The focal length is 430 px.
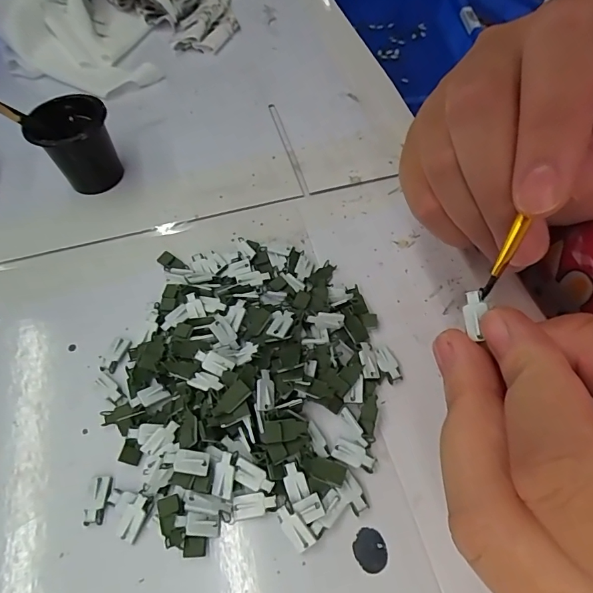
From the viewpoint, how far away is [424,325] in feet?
0.568

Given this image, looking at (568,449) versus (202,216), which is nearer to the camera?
(568,449)

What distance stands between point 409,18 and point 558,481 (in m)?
0.988

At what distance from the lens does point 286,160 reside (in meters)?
0.229

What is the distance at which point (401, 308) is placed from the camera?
0.178 metres

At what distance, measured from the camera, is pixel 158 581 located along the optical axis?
130mm

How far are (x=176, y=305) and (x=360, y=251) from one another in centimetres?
8.4

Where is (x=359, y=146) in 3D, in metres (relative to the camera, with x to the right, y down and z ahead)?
(0.034, -0.082, 0.235)

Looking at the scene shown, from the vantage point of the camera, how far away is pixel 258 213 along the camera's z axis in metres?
0.212

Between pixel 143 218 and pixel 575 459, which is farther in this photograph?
pixel 143 218

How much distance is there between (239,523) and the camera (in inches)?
5.36

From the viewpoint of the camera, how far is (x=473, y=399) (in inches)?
4.12

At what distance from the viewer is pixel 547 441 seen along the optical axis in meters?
0.080

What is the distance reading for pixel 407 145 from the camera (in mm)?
168

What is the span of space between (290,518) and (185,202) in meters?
0.152

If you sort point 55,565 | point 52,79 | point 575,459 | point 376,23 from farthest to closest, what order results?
point 376,23, point 52,79, point 55,565, point 575,459

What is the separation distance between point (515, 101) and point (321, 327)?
9.7 cm

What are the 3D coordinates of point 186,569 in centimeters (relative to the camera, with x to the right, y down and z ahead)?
(-3.3, 8.3, 13.1)

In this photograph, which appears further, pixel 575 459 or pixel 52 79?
pixel 52 79

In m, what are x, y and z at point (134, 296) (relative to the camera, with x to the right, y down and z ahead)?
(-0.070, 0.000, 0.187)

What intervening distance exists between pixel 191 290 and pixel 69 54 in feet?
0.737

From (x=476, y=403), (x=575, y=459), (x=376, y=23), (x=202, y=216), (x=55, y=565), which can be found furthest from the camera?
(x=376, y=23)

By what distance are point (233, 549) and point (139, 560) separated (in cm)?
2.9
